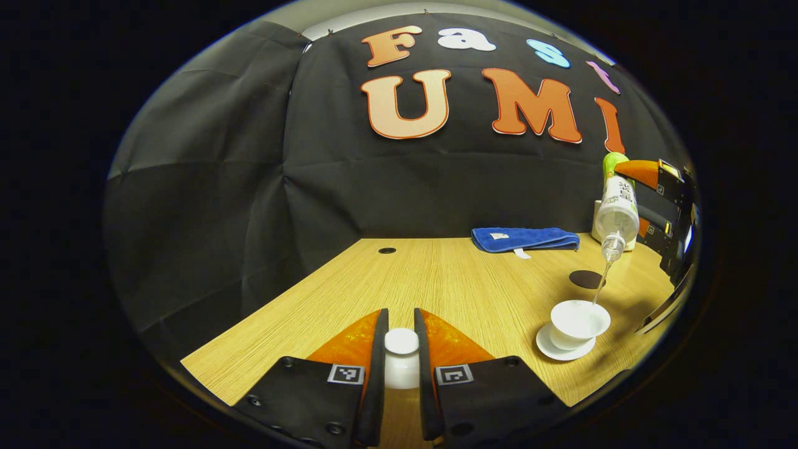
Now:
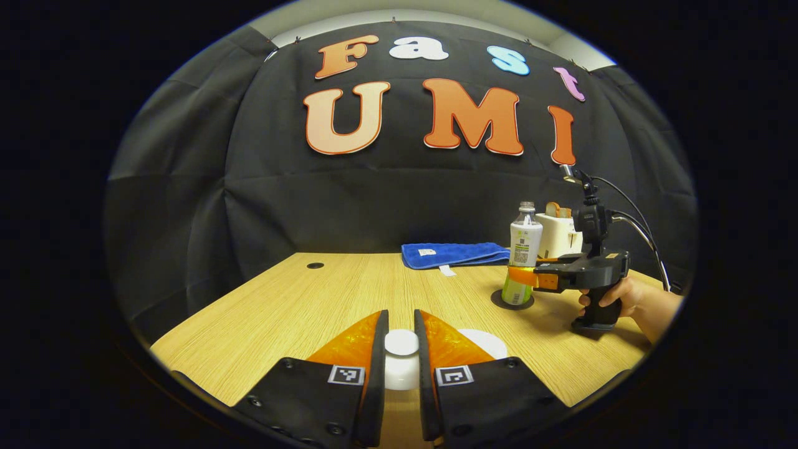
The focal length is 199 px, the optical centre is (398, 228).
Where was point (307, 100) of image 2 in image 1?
[364, 86]
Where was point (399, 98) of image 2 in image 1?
[462, 86]
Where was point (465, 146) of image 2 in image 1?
[531, 133]
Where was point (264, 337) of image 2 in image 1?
hidden
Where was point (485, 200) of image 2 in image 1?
[551, 186]
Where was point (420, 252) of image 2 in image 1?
[493, 235]
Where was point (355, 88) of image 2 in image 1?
[415, 75]
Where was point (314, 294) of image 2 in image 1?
[398, 279]
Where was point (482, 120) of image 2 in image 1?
[543, 108]
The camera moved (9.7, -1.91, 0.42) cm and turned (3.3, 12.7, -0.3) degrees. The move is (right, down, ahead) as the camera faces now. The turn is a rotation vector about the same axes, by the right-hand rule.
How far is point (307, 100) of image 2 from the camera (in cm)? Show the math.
Same point in image 1: (364, 86)
Lens distortion: too large to triangulate
Estimated depth ≈ 53.0 cm
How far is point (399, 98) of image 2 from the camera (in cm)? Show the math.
Same point in image 1: (462, 86)
Lens distortion: too large to triangulate
Estimated depth ≈ 53.8 cm
